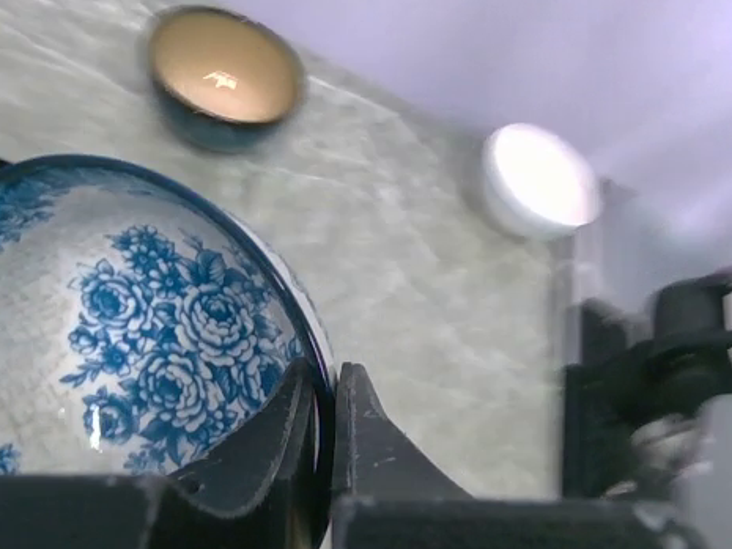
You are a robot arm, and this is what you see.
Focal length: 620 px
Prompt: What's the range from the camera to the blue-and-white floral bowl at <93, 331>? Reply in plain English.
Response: Depth: 16.9cm.

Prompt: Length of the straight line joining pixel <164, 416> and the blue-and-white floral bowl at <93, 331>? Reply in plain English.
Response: My estimate is 3.1cm.

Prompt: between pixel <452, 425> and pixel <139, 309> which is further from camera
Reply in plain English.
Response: Pixel <452, 425> is further away.

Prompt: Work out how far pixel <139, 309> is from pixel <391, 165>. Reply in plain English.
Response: My estimate is 45.3cm.

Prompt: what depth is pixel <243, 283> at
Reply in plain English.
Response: Pixel <243, 283> sits about 15.6cm away.

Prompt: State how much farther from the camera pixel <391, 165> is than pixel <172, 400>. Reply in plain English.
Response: 43.1cm, approximately.

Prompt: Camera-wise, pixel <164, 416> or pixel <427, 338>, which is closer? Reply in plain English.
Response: Pixel <164, 416> is the nearer one.

